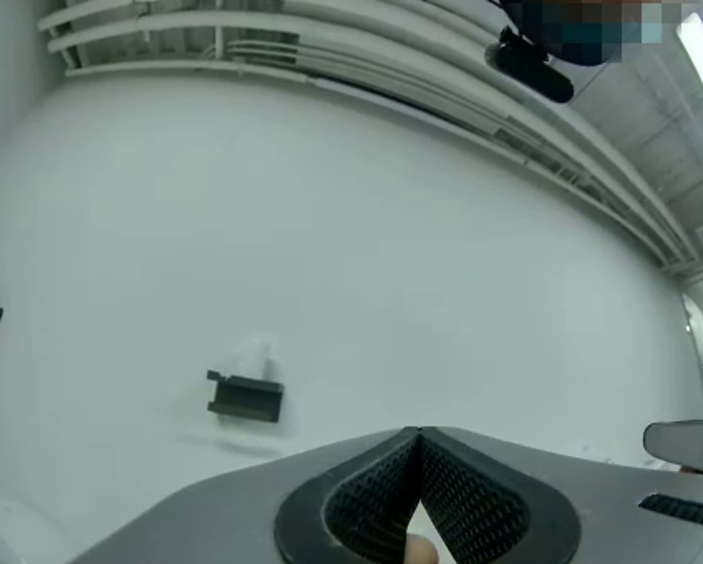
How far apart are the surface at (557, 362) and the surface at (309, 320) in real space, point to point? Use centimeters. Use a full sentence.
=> Going straight from the surface at (557, 362) to the surface at (309, 320) covers 98.1 centimeters.
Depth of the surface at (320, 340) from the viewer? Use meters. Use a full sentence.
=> In camera coordinates, the surface at (320, 340) has a depth of 0.684 meters.
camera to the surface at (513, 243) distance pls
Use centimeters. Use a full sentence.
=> Along the camera's viewing axis, the surface at (513, 243) is 102.0 centimeters out.
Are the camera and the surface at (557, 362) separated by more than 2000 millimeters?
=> no
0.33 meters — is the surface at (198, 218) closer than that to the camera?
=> no
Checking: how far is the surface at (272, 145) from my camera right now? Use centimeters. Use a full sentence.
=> The surface at (272, 145) appears at a camera distance of 99.5 centimeters.
